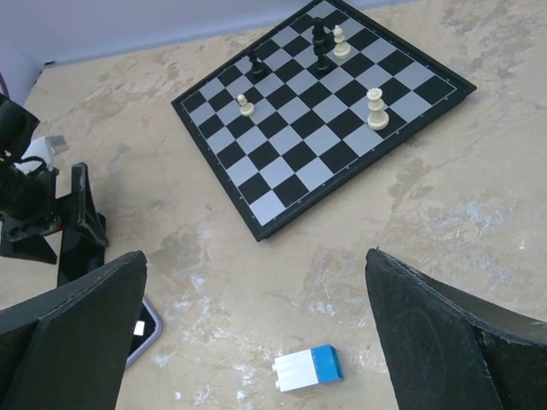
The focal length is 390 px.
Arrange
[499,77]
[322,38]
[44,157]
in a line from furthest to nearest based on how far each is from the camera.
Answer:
[322,38] > [44,157] > [499,77]

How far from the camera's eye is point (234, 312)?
0.45 m

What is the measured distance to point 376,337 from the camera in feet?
1.27

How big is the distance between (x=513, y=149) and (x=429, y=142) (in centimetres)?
8.6

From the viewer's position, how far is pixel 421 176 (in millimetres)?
451

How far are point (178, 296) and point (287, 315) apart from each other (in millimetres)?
147

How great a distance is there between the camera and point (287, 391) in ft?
1.18

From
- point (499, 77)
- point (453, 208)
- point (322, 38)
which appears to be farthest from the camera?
point (322, 38)

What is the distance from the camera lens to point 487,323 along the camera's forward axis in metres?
0.08

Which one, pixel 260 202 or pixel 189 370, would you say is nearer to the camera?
pixel 189 370

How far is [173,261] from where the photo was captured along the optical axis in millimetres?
506

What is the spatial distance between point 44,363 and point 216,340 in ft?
1.25

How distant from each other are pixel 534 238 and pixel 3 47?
106.5cm

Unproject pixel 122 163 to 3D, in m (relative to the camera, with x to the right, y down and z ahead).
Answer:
(-0.254, -0.070, 0.632)

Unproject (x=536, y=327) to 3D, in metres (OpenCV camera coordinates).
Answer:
(0.054, 0.025, 0.079)

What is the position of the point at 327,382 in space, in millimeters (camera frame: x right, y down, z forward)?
(49, 164, 353)

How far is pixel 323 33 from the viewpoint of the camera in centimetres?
56.3

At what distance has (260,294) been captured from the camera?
44.6cm

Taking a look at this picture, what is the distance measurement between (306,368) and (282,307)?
82 mm

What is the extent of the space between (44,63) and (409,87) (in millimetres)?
866

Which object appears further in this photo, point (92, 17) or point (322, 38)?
point (92, 17)

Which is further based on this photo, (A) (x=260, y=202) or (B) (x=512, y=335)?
(A) (x=260, y=202)

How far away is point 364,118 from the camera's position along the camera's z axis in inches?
19.25
